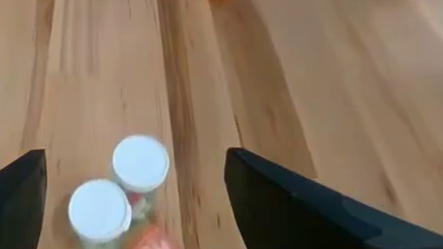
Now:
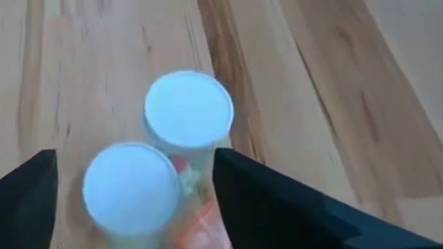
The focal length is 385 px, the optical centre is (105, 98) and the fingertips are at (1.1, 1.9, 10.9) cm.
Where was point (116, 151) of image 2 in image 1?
[92, 184]
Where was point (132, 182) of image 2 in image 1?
[100, 207]
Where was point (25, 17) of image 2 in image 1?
[31, 70]
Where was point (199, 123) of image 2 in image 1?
[147, 173]
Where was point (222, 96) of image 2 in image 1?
[164, 158]
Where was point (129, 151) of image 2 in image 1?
[100, 185]
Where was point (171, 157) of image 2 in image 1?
[128, 193]
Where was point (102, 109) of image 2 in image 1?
[84, 151]
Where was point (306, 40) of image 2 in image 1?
[242, 114]
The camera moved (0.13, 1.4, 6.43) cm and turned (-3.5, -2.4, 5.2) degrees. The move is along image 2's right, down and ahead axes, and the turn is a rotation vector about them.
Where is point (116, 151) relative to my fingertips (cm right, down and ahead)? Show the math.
Match in image 1: (92, 184)
Lens distortion: small
With the camera's turn undone = (92, 184) rotated by (3.5, 2.4, -5.2) degrees = (115, 160)
Shift in y = 160 - 151 = 9 px, too small to triangulate
Depth by eye ≈ 10.8 cm
Right of the camera = (x - centre x) × depth / focal length = (116 - 105) × 10.8 / 385 = 0.3 cm
Down from the camera = (y - centre y) × depth / focal length = (151 - 98) × 10.8 / 385 = 1.5 cm
From the fingertips = (right, down, depth) - fingertips = (0.3, 1.5, 10.8) - (1.1, 1.9, 10.9) = (-0.8, -0.4, -0.1) cm
Between the fingers? yes
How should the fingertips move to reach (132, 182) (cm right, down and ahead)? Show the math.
Match in image 1: (100, 207)
Lens distortion: small
With the camera's turn undone = (100, 207) rotated by (3.5, 2.4, -5.2) degrees = (125, 181)
Shift in x = 125 - 132 = -7 px, too small to triangulate
Depth by eye ≈ 10.4 cm
Right of the camera = (x - centre x) × depth / focal length = (132 - 105) × 10.4 / 385 = 0.7 cm
Down from the camera = (y - centre y) × depth / focal length = (182 - 98) × 10.4 / 385 = 2.3 cm
From the fingertips = (right, down, depth) - fingertips = (0.7, 2.3, 10.4) - (1.1, 1.9, 10.9) = (-0.4, 0.4, -0.5) cm
Between the fingers? yes
